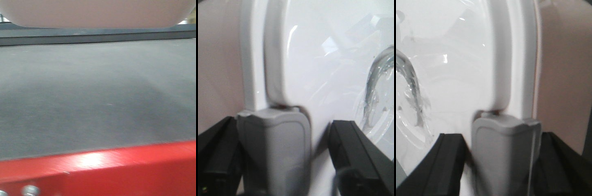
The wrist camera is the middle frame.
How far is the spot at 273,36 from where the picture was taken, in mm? 80 mm.
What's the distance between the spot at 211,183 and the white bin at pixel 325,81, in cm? 7.1 cm.
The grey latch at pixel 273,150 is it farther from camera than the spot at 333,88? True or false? False.
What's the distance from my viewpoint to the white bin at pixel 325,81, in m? 0.110 m.
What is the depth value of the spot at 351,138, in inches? 3.7 in.
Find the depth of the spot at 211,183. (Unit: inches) 2.8 in.
